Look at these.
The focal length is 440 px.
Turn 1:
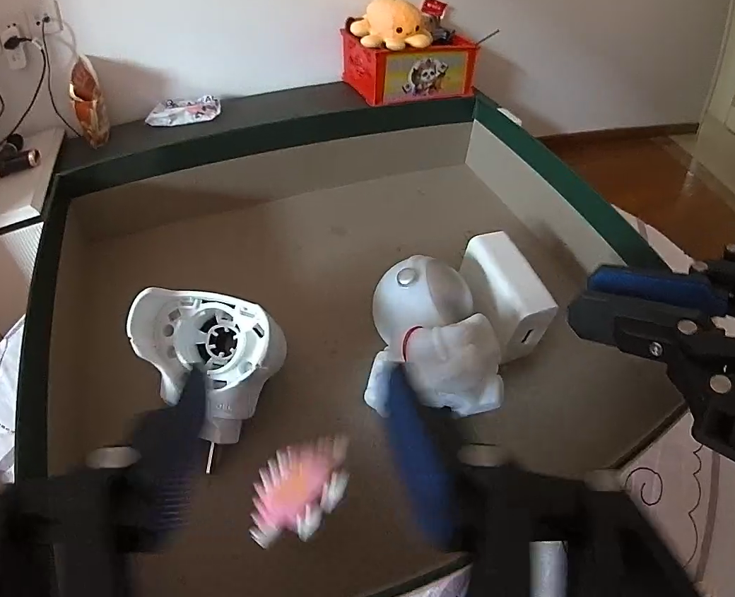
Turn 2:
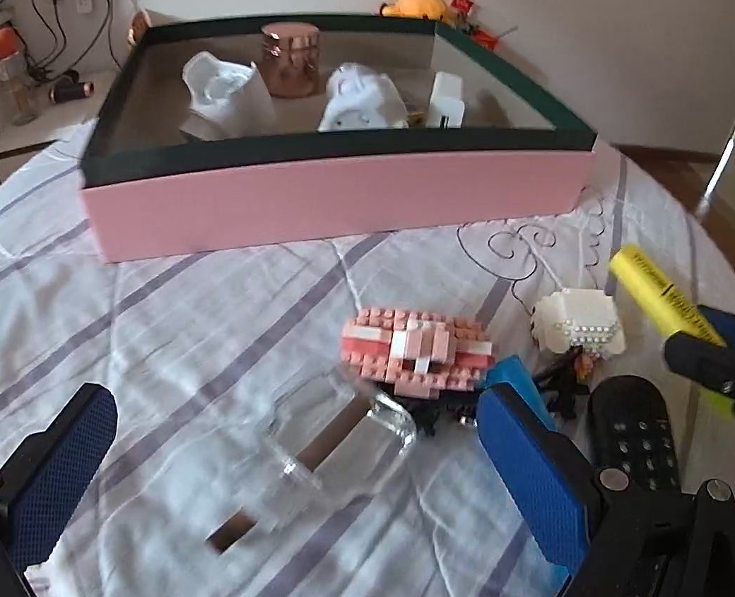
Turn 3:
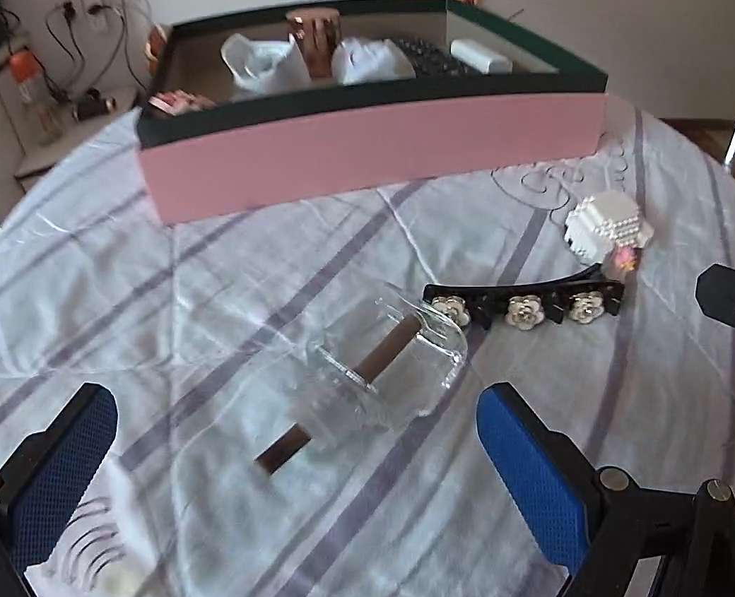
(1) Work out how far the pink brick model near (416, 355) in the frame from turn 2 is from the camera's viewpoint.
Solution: 126 mm
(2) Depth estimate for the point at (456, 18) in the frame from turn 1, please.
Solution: 1133 mm
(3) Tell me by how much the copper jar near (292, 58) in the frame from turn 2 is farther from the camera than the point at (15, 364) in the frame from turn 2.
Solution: 150 mm
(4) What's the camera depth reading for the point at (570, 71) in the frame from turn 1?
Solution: 1474 mm
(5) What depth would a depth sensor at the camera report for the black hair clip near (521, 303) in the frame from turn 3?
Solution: 159 mm
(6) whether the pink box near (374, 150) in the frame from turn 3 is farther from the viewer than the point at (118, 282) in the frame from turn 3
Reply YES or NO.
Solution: YES
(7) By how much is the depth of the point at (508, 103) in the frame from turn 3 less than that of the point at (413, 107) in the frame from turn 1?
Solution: 48 mm
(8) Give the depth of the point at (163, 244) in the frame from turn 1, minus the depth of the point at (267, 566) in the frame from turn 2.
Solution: 116 mm
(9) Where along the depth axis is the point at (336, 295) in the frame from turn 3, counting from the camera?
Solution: 175 mm
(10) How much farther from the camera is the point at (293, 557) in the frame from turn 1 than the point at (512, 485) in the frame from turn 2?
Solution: 47 mm
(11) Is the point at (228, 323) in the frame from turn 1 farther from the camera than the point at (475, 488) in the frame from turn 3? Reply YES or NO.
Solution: YES
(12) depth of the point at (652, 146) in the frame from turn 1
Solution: 1953 mm
